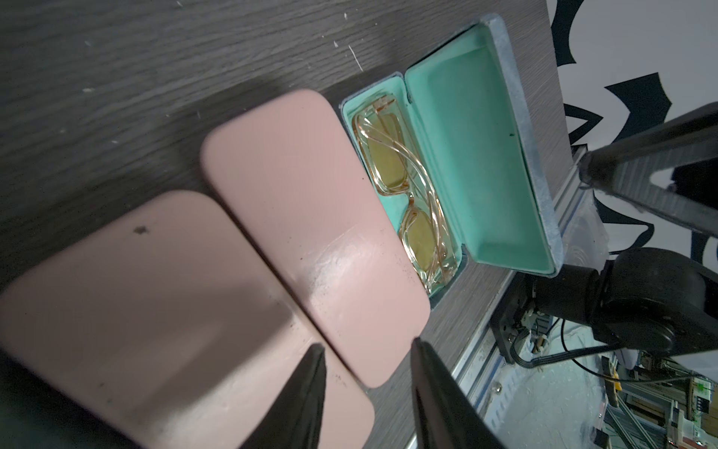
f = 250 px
- fingertips to the pink case @ x=155, y=321: 76 mm
